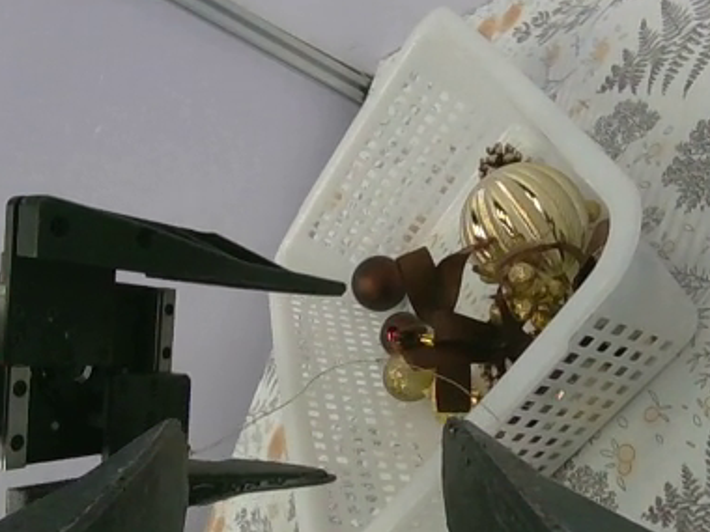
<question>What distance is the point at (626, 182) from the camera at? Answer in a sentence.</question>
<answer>Judging by eye, the point at (626, 182) is 12.1 inches from the camera.</answer>
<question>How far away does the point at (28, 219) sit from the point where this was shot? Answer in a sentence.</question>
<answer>From the viewpoint of this photo, the point at (28, 219) is 9.8 inches away.</answer>
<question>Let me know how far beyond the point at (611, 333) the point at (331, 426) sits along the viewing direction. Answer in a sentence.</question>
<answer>The camera's distance to the point at (331, 426) is greater than its distance to the point at (611, 333) by 6.5 inches.</answer>
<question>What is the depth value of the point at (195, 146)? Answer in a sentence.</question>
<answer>The camera is separated from the point at (195, 146) by 36.5 inches.</answer>
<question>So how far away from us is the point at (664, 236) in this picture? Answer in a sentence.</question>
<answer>The distance between the lens and the point at (664, 236) is 16.6 inches.</answer>
